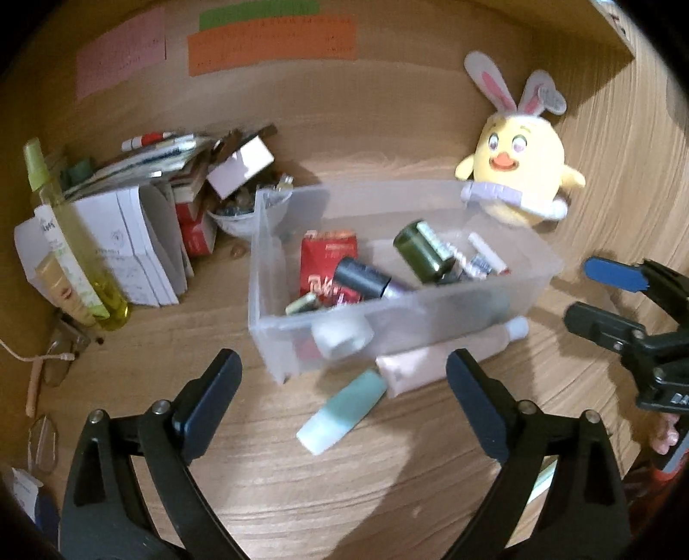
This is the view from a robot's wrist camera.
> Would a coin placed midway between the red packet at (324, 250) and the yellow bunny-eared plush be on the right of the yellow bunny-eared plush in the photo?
no
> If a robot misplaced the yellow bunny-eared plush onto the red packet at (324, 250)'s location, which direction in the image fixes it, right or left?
right
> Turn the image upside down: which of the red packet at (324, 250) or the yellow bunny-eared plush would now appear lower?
the yellow bunny-eared plush
